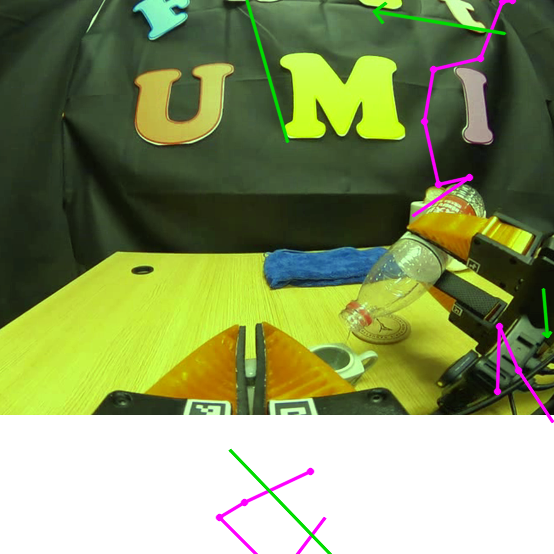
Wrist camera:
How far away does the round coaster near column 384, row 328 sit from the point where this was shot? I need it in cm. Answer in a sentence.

The round coaster near column 384, row 328 sits 31.9 cm from the camera.

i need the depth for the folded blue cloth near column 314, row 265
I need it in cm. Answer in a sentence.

The folded blue cloth near column 314, row 265 is at a depth of 51.3 cm.

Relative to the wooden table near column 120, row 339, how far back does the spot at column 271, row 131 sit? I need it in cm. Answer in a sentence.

The difference in camera distance, the spot at column 271, row 131 minus the wooden table near column 120, row 339, is 39.3 cm.

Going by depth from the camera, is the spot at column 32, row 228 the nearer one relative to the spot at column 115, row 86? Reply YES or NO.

YES.

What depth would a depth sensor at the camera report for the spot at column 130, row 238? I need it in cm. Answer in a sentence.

The depth of the spot at column 130, row 238 is 67.8 cm.

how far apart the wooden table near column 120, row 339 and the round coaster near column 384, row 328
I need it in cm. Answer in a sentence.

The straight-line distance between the wooden table near column 120, row 339 and the round coaster near column 384, row 328 is 35.6 cm.

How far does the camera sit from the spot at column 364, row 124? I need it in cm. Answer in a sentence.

The depth at the spot at column 364, row 124 is 65.3 cm.

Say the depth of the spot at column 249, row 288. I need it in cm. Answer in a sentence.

The z-distance from the camera to the spot at column 249, row 288 is 46.5 cm.

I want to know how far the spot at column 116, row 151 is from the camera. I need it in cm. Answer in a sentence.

The range from the camera to the spot at column 116, row 151 is 63.4 cm.

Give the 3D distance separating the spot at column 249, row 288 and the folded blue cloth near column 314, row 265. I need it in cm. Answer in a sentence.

distance from the spot at column 249, row 288 to the folded blue cloth near column 314, row 265 is roughly 13.8 cm

